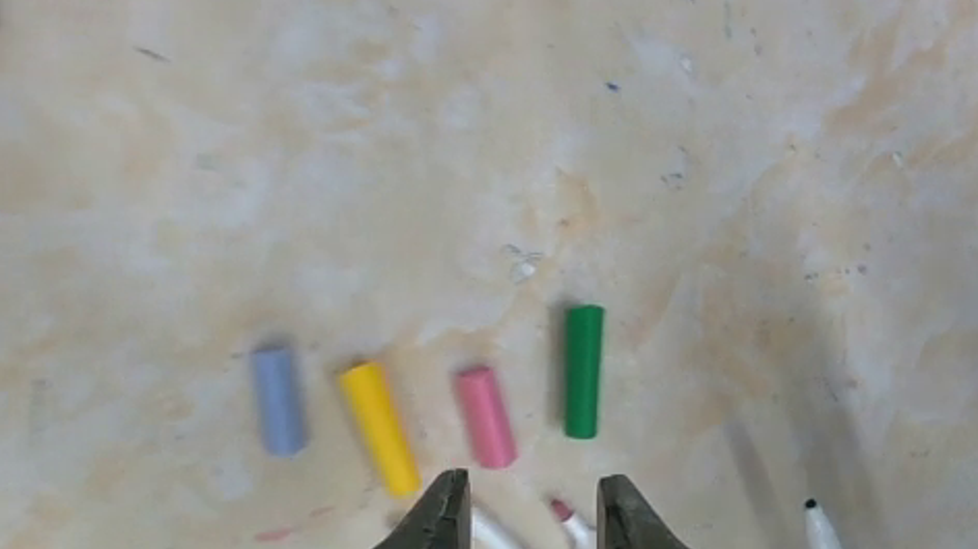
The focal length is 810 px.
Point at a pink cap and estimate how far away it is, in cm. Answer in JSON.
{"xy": [477, 390], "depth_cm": 24.8}
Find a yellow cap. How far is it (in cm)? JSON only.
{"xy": [363, 386], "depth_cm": 23.6}
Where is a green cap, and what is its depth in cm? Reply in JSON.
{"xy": [585, 324], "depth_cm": 24.8}
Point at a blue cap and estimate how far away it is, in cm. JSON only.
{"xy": [270, 361], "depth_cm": 23.2}
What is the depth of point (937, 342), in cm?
29.5
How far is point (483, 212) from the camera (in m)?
0.247
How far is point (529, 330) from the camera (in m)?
0.257
